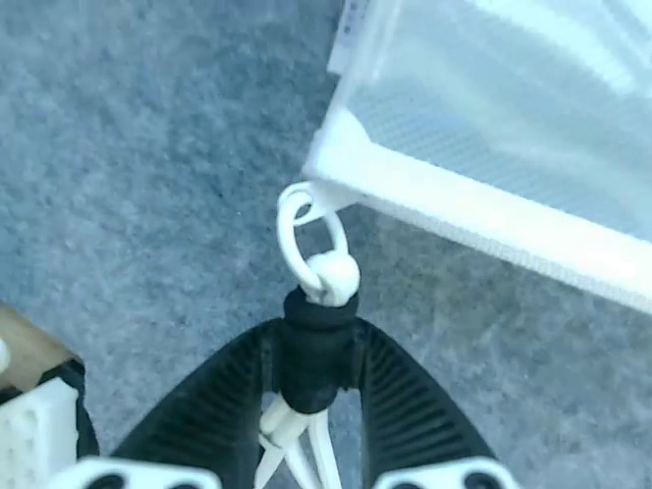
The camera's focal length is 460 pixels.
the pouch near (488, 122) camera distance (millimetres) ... 136
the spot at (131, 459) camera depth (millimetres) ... 76
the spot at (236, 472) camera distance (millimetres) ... 79
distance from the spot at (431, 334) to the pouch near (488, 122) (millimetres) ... 68
